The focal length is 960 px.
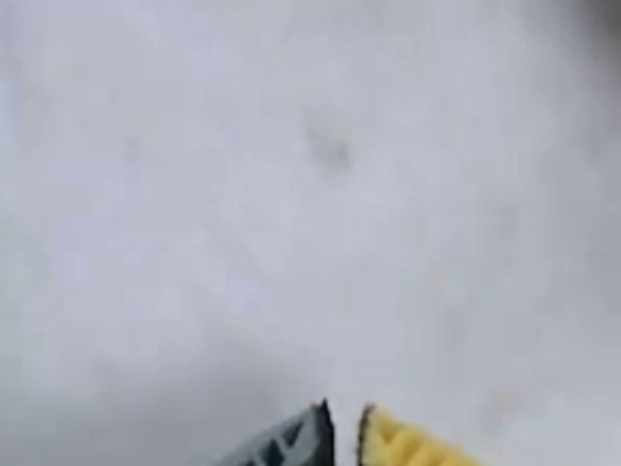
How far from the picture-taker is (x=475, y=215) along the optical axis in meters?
0.15

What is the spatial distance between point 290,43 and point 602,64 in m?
0.05

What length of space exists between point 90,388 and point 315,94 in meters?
0.06

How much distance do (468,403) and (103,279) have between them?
0.06 meters

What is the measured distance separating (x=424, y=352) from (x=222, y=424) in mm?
33

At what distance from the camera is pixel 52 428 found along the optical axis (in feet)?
0.49

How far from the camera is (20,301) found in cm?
15.3

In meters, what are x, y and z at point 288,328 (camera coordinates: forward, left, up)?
(0.149, 0.003, -0.015)

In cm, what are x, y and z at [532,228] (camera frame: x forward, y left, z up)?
(14.9, -3.5, 0.1)

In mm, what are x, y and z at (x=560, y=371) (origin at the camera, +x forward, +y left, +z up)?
(144, -38, -21)

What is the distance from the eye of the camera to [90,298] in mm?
152

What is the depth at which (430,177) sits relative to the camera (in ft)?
0.50

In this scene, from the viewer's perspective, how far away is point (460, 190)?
5.97 inches

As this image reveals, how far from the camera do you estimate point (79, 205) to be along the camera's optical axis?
156 millimetres

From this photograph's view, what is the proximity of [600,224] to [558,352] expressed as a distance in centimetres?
2.2

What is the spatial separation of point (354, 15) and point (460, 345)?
0.188 feet

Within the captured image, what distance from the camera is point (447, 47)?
0.515 feet

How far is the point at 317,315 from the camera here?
0.15 m
